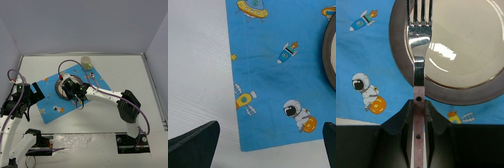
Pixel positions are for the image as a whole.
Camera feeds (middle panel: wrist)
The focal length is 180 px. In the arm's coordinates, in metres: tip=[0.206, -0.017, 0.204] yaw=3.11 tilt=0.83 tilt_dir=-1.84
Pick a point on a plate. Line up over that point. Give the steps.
Plate: pixel (328, 48)
Going straight down, the gripper lands at: (249, 105)
Gap right in the image ≈ 0.150 m
Gap up in the image ≈ 0.110 m
Image right, in the arm's axes = (cos(yaw), sin(yaw)) = (cos(3.11), sin(3.11)) = (-1.000, 0.032)
Image up, in the arm's axes = (-sin(yaw), cos(yaw)) = (-0.032, -1.000)
Move = gap right × image right + gap up × image up = 0.150 × (-1.000, 0.032) + 0.110 × (-0.032, -1.000) = (-0.154, -0.105) m
New position = tip + move = (0.206, -0.017) + (-0.154, -0.105) = (0.052, -0.122) m
Distance to move = √((-0.154)² + (-0.105)²) = 0.186 m
Lined up already (within 0.02 m)? 0.186 ≥ 0.02, so no
